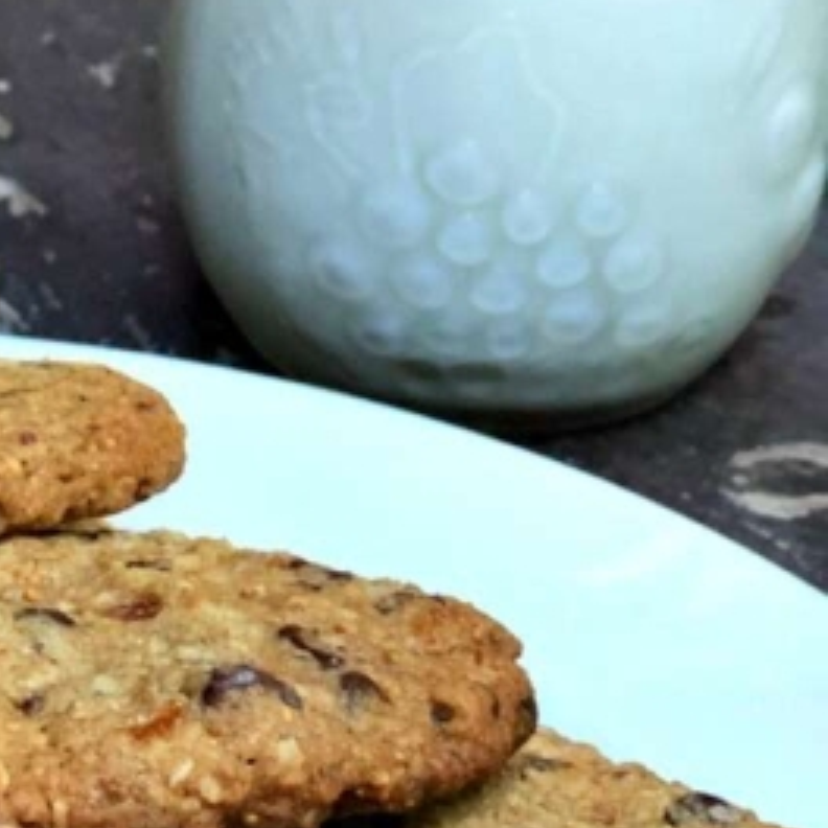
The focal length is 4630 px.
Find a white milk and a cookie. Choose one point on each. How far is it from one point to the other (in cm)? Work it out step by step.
White milk: pixel (493, 133), depth ≈ 49.9 cm
Cookie: pixel (79, 700), depth ≈ 39.4 cm
Gap across the image ≈ 7.2 cm
Depth gap = 49.9 - 39.4 = 10.5 cm
Straight-line distance = √(gap across the image² + depth gap²) = √(7.2² + 10.5²) = 12.7 cm
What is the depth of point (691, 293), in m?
0.514
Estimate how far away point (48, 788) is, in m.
0.384
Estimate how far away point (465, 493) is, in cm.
47.4
